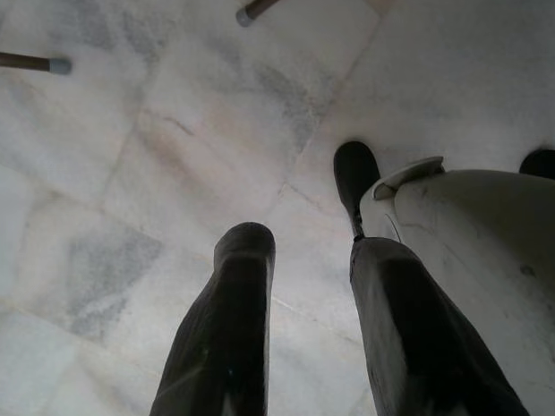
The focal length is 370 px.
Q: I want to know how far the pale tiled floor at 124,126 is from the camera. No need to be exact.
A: Estimated at 64cm.
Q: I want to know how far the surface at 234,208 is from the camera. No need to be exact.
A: Estimated at 64cm.
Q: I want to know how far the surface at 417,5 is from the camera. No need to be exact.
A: Estimated at 56cm.
